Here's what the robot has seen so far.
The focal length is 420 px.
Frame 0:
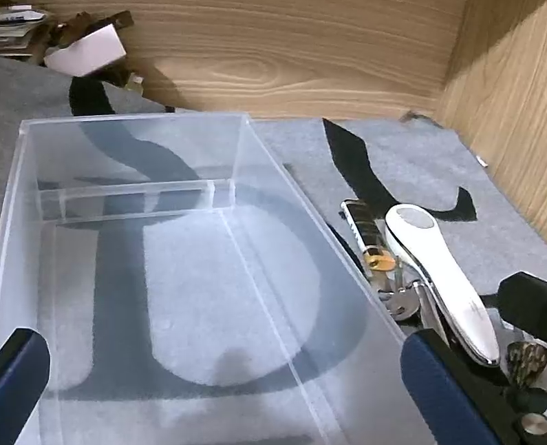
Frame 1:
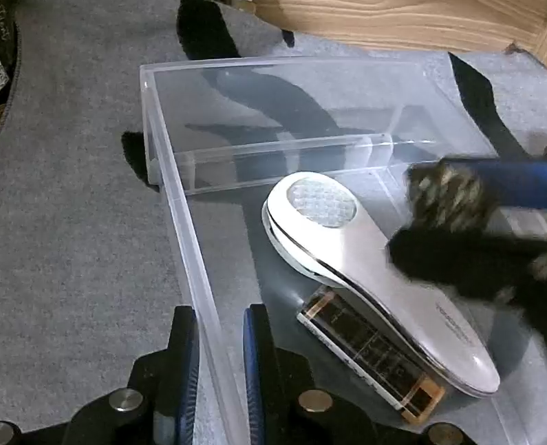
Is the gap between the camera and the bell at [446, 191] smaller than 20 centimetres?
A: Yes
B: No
A: Yes

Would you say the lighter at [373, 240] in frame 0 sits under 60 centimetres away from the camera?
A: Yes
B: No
A: Yes

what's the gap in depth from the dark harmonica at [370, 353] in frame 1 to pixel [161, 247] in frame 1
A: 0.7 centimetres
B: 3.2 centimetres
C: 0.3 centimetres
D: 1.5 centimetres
B: 3.2 centimetres

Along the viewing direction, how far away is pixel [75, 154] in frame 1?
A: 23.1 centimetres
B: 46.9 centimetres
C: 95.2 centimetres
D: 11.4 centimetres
A: 23.1 centimetres

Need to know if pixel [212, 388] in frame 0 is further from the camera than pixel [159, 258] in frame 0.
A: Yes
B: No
B: No

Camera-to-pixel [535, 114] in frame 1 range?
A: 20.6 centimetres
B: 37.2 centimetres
B: 37.2 centimetres

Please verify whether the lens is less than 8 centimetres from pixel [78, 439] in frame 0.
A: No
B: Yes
A: No

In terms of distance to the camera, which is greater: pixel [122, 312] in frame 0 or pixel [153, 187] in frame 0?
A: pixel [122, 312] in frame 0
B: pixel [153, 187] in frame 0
B: pixel [153, 187] in frame 0

